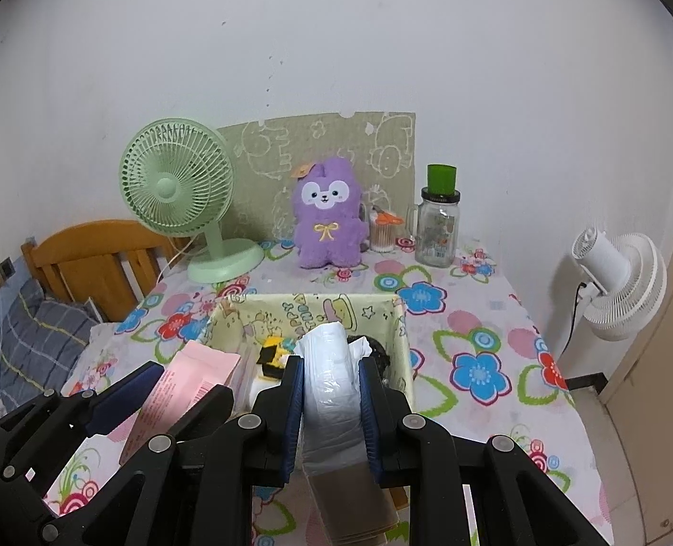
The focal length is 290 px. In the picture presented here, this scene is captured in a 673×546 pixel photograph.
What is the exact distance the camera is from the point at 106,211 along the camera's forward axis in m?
0.657

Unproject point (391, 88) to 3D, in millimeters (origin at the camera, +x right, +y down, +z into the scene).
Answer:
(113, -376, 503)

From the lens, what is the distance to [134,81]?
0.480 meters

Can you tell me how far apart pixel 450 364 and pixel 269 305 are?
0.229 metres

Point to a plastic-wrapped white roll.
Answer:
(330, 376)

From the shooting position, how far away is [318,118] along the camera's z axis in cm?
54.8

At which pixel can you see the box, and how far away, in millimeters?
(400, 346), 238 millimeters

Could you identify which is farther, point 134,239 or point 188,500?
point 134,239

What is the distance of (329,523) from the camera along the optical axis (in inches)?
3.14

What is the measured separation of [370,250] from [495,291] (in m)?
0.269

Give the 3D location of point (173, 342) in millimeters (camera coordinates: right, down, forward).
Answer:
(-252, 105, 394)

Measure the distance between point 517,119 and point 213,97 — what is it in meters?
0.669

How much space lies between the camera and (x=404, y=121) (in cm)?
53.7

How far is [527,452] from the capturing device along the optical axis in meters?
0.211

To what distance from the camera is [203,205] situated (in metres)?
0.433

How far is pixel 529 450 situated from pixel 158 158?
2.049ft

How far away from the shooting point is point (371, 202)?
63.2 centimetres

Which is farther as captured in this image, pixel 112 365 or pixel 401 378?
pixel 112 365

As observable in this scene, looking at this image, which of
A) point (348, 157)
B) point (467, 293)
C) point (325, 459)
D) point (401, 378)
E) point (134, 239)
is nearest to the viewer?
point (325, 459)
